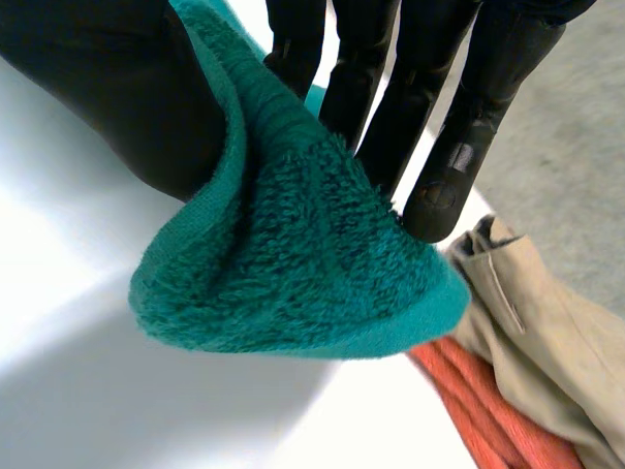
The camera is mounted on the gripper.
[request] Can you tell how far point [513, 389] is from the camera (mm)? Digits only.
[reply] 280
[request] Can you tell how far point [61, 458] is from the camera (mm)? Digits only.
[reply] 161
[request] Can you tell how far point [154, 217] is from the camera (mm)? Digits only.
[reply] 253
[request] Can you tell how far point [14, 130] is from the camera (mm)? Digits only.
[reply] 227
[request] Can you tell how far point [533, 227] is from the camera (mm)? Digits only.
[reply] 650
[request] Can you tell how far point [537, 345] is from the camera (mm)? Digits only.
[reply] 264
